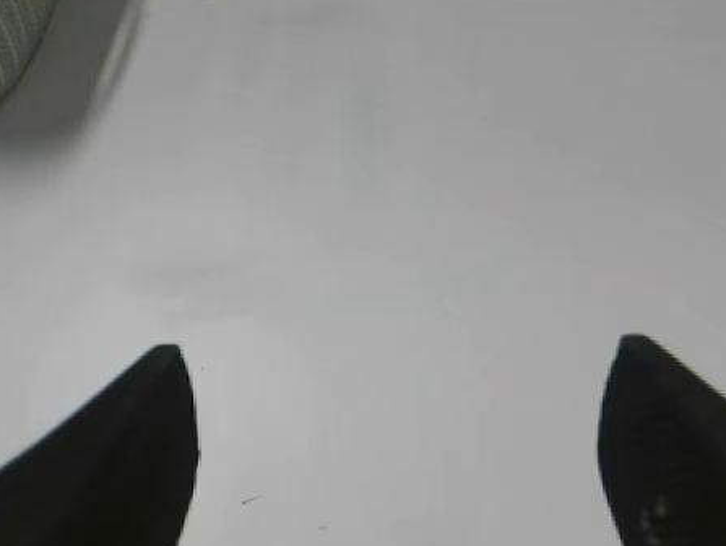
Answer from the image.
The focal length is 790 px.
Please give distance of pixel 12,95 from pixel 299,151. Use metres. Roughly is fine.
The distance is about 0.14 metres.
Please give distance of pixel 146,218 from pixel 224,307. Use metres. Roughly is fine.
The distance is about 0.06 metres.
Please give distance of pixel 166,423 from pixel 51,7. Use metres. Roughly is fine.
The distance is about 0.35 metres.
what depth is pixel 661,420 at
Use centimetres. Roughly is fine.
I'd say 10 centimetres.
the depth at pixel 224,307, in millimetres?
I'd estimate 340 millimetres.
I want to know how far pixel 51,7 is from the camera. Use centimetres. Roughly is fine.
39 centimetres from the camera.
